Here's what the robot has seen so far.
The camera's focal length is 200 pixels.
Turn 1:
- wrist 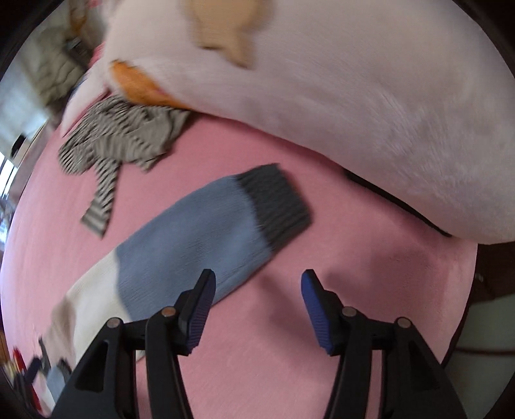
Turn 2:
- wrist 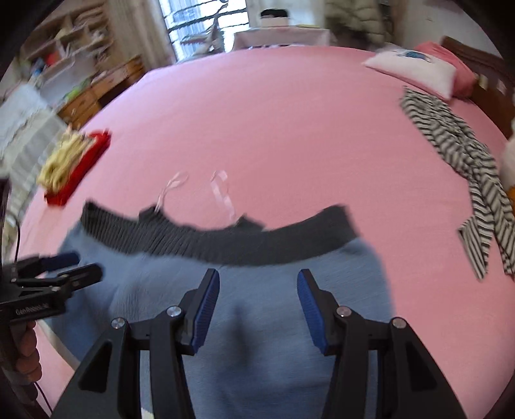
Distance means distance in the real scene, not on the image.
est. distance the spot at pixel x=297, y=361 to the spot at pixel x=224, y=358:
5.8 centimeters
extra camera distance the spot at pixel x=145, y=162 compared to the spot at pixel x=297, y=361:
19.5 centimeters
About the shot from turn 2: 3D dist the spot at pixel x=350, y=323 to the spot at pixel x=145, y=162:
38.7 centimeters
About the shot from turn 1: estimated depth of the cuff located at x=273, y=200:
17.5 centimeters
